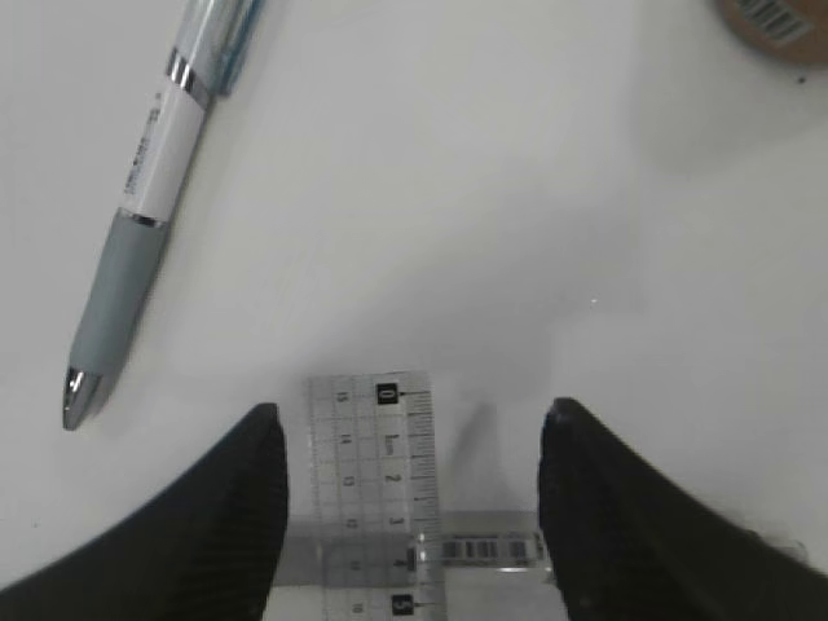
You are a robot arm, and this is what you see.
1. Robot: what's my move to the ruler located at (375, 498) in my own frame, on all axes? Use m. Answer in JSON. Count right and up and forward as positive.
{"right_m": -0.008, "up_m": -0.040, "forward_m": 0.023}
